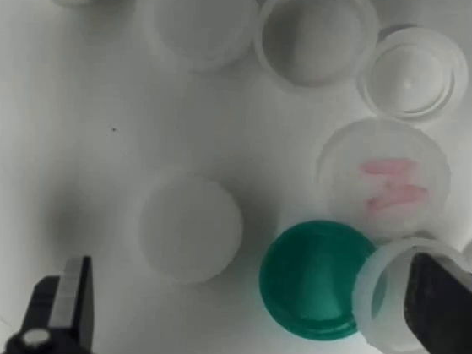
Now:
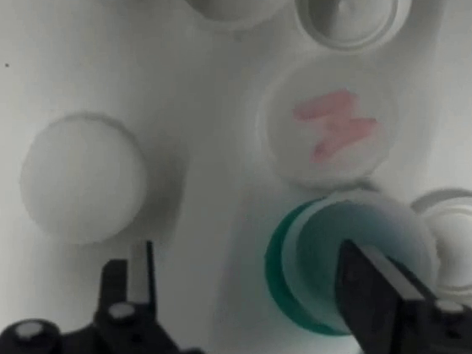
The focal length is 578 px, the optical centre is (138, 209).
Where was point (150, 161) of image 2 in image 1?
[245, 209]
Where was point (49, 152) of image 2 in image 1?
[157, 204]
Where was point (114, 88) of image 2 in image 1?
[210, 145]
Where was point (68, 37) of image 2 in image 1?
[168, 103]
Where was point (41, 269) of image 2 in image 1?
[149, 308]
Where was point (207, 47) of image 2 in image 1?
[292, 108]
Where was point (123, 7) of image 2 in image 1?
[216, 75]
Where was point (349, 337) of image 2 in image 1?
out of view
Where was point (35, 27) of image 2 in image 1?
[138, 95]
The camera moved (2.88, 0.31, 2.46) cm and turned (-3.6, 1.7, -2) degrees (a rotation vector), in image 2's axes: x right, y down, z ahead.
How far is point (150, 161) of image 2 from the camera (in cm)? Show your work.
Match in image 1: (245, 209)
Lens distortion: small
Without the rotation = (245, 209) rotated by (3.6, -1.7, 2) degrees = (228, 176)
Disparity in x = 228 − 150 = 78 px
Pixels from centre = 228 − 138 = 90 px
Depth = (focal length × move right − pixels from centre × move ahead) ÷ disparity = (578 × 2.88 − 90 × 2.46) ÷ 78 = (1664.64 − 221.4) ÷ 78 = 1443.24 ÷ 78 = 18.5 cm
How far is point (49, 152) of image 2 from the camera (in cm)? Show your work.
Match in image 1: (157, 204)
Lens distortion: small
Without the rotation = (157, 204) rotated by (3.6, -1.7, 2) degrees = (141, 168)
Disparity in x = 141 − 49 = 92 px
Pixels from centre = 141 − 138 = 3 px
Depth = (focal length × move right − pixels from centre × move ahead) ÷ disparity = (578 × 2.88 − 3 × 2.46) ÷ 92 = (1664.64 − 7.38) ÷ 92 = 1657.26 ÷ 92 = 18.0 cm
